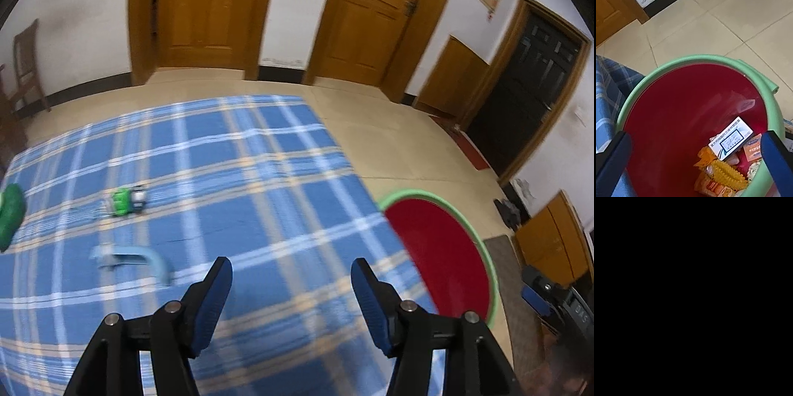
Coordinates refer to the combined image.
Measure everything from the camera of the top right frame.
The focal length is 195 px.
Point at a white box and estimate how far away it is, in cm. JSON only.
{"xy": [731, 141], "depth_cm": 37.5}
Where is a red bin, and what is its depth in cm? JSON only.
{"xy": [681, 114], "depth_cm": 36.8}
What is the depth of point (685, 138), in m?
0.402
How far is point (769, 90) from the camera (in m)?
0.196
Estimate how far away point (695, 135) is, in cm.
41.7
